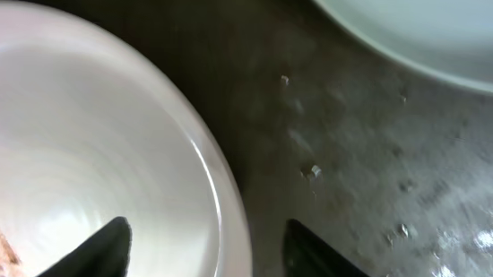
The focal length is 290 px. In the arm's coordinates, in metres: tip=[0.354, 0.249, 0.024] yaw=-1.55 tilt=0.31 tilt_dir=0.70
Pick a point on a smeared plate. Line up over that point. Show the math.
Smeared plate: pixel (55, 163)
Spot straight below the gripper: (217, 196)
Offset right in the image: about -0.077 m
Offset up in the image: about 0.010 m
Image right, in the arm's axes = (cos(yaw), sin(yaw)) = (cos(-1.55), sin(-1.55)) = (0.021, -1.000)
Image up, in the arm's axes = (-sin(yaw), cos(yaw)) = (1.000, 0.021)
Move = offset right * image right + offset up * image up = -0.077 * (0.021, -1.000) + 0.010 * (1.000, 0.021) = (0.008, 0.077) m
New position = tip + move = (0.354, 0.249) + (0.008, 0.077) = (0.362, 0.326) m
Distance to move = sqrt(0.008^2 + 0.077^2) = 0.077 m
Lined up before moving (within 0.02 m)? 0.077 >= 0.02, so no
